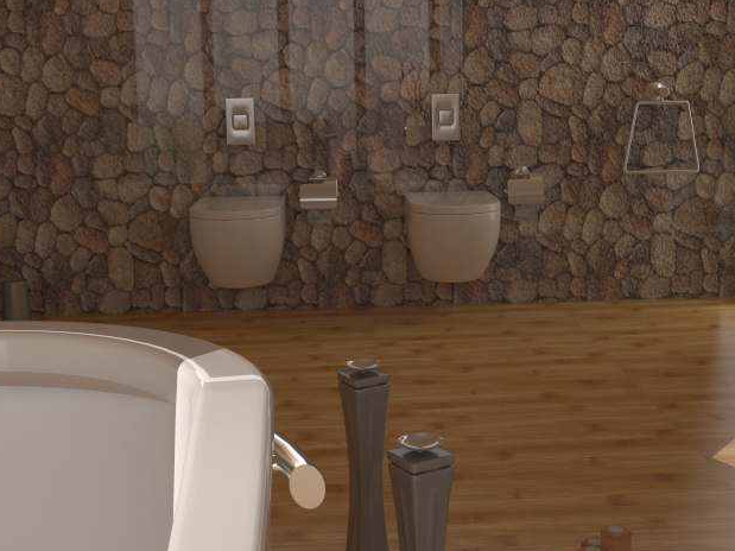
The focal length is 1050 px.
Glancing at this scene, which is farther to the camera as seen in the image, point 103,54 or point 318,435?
point 103,54

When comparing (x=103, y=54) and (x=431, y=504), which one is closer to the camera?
(x=431, y=504)

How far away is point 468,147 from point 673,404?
65.7 inches

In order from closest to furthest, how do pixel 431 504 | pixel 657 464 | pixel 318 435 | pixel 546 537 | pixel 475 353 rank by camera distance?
1. pixel 431 504
2. pixel 546 537
3. pixel 657 464
4. pixel 318 435
5. pixel 475 353

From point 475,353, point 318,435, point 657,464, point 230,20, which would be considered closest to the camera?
point 657,464

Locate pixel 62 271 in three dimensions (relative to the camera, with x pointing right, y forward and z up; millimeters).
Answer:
(-1325, 4598, 20)

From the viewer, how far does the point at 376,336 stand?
4169mm

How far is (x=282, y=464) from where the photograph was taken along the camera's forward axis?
1.30 m

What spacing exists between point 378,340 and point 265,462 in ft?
10.0

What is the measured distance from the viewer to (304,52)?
14.6 ft

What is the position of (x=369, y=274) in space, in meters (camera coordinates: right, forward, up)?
(0.01, 4.64, 0.00)

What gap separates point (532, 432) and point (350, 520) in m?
1.06

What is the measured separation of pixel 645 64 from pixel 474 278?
3.95ft

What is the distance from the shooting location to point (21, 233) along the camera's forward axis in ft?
15.0

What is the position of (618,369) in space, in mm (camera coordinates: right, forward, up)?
(866, 3647, -325)

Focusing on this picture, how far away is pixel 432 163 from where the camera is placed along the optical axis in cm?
455

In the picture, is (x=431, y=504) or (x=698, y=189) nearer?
(x=431, y=504)

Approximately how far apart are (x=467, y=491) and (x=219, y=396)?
1.58 metres

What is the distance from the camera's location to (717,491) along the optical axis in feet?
8.56

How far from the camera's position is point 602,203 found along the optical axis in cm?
460

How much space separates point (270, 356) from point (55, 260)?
1257 mm

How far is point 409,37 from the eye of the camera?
4.44 metres

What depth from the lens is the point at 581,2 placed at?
4.43 metres
